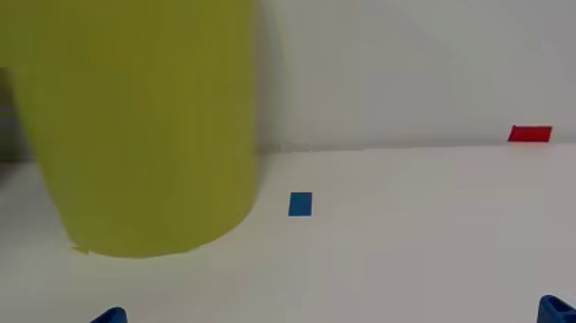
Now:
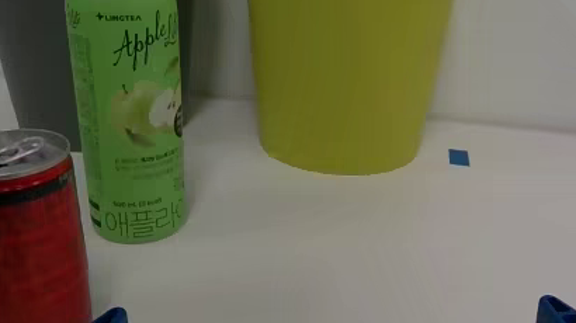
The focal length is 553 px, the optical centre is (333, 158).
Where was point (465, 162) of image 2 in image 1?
[307, 210]
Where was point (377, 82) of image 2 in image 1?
[171, 148]
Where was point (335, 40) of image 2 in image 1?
[103, 109]
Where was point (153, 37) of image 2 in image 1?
out of view
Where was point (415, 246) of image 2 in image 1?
out of view
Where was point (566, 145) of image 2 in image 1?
[424, 161]
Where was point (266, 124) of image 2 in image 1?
[60, 206]
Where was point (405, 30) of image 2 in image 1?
[191, 84]
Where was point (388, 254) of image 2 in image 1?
out of view
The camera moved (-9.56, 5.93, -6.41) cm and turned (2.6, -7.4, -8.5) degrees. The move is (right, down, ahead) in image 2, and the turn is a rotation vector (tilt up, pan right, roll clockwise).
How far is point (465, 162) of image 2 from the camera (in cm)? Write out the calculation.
Match in image 1: (307, 210)
Lens distortion: small
Corrected for the turn = (307, 210) rotated by (-2.6, 7.4, 8.5) degrees = (369, 236)
Shift in x = 369 - 465 = -96 px
Pixels from centre = 369 - 333 = 36 px
Depth = (focal length * move right - pixels from centre * move ahead) / shift = (553 * (-9.56) - 36 * (-6.41)) / (-96) = (-5286.68 - (-230.76)) / (-96) = -5055.92 / (-96) = 52.7 cm
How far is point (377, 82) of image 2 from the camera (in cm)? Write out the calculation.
Match in image 1: (171, 148)
Lens distortion: small
Corrected for the turn = (171, 148) rotated by (-2.6, 7.4, 8.5) degrees = (247, 155)
Shift in x = 247 - 377 = -130 px
Pixels from centre = 247 - 333 = -86 px
Depth = (focal length * move right - pixels from centre * move ahead) / shift = (553 * (-9.56) - (-86) * (-6.41)) / (-130) = (-5286.68 - 551.26) / (-130) = -5837.94 / (-130) = 44.9 cm
